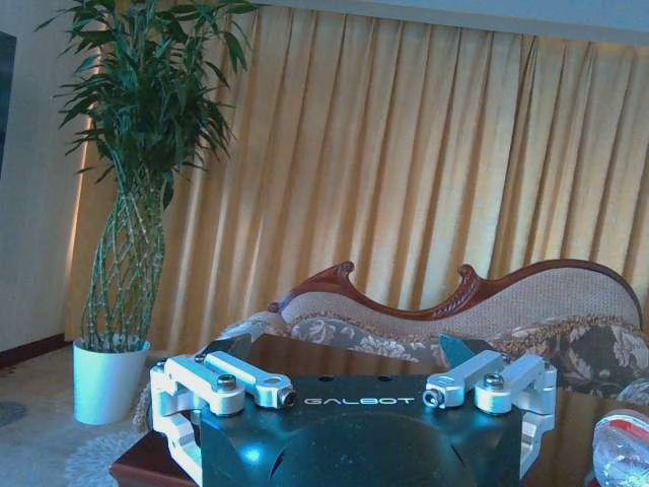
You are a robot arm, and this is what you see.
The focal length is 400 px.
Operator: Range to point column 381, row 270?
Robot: 2434 millimetres
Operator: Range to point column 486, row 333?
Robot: 1784 millimetres
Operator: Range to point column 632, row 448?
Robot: 386 millimetres
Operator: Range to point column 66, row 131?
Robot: 2387 millimetres
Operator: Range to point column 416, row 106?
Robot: 2400 millimetres
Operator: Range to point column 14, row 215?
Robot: 2147 millimetres
